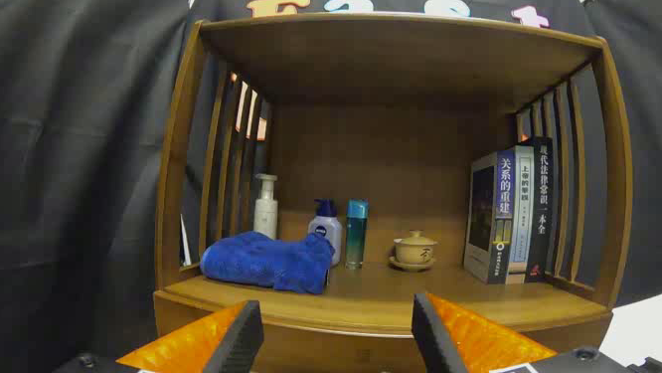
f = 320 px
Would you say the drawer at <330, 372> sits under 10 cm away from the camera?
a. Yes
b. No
b. No
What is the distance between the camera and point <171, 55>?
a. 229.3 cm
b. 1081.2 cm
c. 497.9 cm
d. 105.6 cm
d. 105.6 cm
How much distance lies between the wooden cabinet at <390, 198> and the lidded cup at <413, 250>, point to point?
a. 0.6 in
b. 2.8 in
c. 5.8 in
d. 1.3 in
c. 5.8 in
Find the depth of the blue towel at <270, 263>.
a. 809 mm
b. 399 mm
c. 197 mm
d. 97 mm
b. 399 mm
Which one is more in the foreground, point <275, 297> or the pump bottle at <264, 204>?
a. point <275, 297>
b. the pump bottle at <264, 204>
a. point <275, 297>
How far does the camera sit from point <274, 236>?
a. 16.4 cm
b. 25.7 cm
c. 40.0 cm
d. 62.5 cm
d. 62.5 cm
